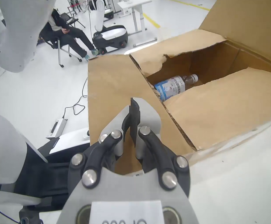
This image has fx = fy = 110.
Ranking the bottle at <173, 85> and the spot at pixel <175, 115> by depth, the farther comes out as the bottle at <173, 85>.
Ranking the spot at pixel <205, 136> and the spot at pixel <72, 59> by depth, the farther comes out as the spot at pixel <72, 59>.
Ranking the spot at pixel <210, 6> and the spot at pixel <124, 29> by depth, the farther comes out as the spot at pixel <210, 6>.
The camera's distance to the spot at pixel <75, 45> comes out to 1.79 m.
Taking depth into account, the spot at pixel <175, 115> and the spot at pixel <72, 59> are 2.82 m apart.
